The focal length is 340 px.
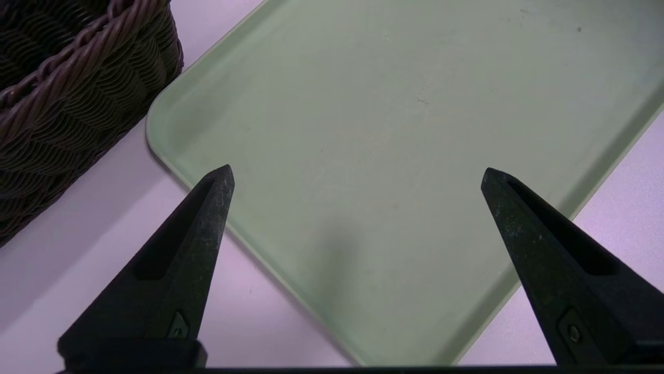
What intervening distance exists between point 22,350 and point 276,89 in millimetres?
248

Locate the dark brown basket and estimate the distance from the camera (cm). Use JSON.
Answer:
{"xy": [78, 94], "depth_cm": 17.3}

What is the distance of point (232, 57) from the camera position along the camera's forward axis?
0.262 metres

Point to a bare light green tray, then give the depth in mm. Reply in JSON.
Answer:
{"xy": [389, 104], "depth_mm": 245}

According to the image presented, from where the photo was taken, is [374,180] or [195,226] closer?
[195,226]

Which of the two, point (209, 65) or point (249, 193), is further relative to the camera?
point (209, 65)

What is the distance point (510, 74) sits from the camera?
0.244 meters

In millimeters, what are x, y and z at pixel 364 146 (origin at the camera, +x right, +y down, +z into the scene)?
(24, -31, 238)

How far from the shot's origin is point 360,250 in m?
0.221

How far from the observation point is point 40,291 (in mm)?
230

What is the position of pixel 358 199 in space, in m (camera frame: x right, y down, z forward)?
(0.018, 0.007, 0.229)

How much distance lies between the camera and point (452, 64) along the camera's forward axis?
0.249 metres

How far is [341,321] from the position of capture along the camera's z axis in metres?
0.211

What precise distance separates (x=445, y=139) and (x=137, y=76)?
0.681 ft

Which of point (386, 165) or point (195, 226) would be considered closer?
point (195, 226)

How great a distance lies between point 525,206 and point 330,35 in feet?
0.706

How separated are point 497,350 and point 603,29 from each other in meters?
0.245

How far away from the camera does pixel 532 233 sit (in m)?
0.092

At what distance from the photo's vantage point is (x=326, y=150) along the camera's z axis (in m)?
0.239
